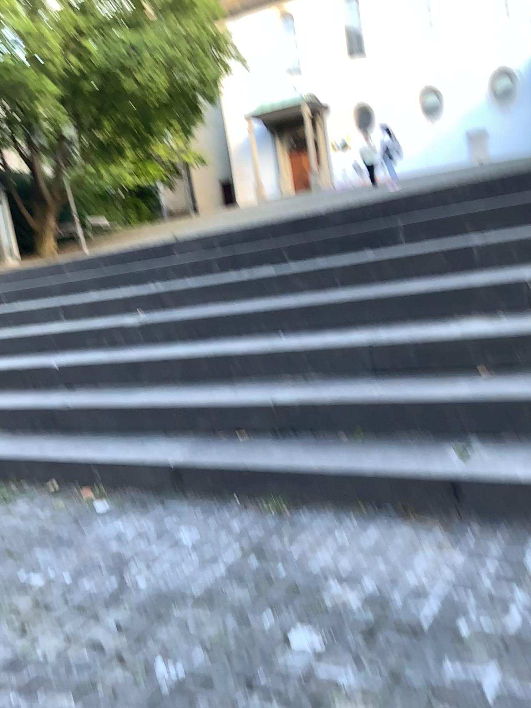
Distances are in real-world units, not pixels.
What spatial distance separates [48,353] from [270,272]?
1.58m

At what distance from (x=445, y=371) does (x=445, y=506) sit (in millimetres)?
633

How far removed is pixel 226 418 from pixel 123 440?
56 cm

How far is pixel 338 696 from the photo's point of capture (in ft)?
4.63

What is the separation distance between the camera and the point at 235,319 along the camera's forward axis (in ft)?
12.4

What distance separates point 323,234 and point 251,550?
8.43 feet

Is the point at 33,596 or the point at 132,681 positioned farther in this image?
the point at 33,596

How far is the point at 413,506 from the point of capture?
222 cm

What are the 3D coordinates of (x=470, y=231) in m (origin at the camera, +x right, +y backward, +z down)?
(1.09, -3.56, -0.65)

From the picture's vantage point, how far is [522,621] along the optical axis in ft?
5.22

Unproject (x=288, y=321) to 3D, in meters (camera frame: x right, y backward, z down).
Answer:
(0.12, -3.50, -0.17)

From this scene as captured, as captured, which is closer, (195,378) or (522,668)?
(522,668)

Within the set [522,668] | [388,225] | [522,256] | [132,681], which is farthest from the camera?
[388,225]

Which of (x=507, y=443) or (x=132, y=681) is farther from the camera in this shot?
(x=507, y=443)

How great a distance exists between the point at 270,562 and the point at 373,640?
0.55 metres

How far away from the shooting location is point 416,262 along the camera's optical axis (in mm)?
3519

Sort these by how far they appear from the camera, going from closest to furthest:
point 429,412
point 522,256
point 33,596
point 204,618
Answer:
point 204,618
point 33,596
point 429,412
point 522,256

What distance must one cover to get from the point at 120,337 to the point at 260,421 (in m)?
1.65

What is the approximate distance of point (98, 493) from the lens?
299cm

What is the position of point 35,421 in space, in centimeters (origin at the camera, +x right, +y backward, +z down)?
(-127, -364, 37)

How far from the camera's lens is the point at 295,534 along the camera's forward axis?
2258 mm

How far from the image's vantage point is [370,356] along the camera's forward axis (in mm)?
2929

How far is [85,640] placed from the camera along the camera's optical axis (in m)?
1.80
